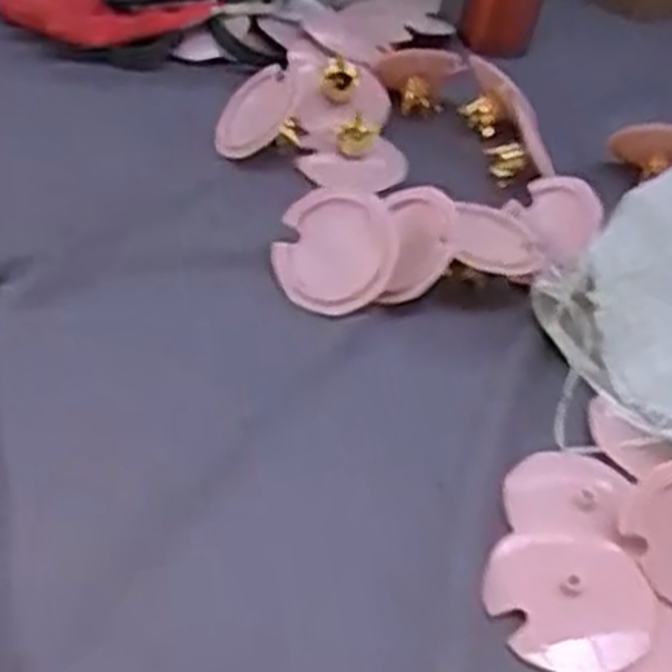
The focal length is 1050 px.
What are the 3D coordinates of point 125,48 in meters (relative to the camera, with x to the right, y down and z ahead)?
(-0.166, -0.227, 0.813)

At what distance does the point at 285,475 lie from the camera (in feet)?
1.73

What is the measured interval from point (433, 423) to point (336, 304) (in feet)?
0.33

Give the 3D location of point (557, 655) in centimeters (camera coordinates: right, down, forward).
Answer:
(9.6, 13.9, 47.0)

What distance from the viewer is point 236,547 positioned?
0.50 m

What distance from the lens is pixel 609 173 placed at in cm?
79.4

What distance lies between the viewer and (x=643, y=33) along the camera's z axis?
104.0 centimetres

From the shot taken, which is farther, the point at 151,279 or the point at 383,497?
the point at 151,279

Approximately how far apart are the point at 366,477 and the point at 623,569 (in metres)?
0.13

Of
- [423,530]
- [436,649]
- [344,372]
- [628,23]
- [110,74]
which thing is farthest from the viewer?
[628,23]

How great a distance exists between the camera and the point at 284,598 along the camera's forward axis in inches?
18.54

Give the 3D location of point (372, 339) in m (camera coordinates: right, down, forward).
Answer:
(0.021, 0.002, 0.606)

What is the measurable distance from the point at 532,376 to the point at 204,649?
247 millimetres

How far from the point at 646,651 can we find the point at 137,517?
244mm

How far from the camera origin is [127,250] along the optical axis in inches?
24.27

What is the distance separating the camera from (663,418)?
0.56 m

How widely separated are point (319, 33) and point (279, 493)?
22.20 inches

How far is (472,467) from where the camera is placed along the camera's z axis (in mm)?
545

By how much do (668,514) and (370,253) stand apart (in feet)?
0.72

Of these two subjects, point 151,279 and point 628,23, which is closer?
point 151,279

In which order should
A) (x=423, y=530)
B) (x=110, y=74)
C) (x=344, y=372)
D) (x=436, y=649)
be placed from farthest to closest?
(x=110, y=74) > (x=344, y=372) > (x=423, y=530) > (x=436, y=649)

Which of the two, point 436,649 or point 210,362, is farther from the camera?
point 210,362

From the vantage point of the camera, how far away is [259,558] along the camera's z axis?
1.605ft
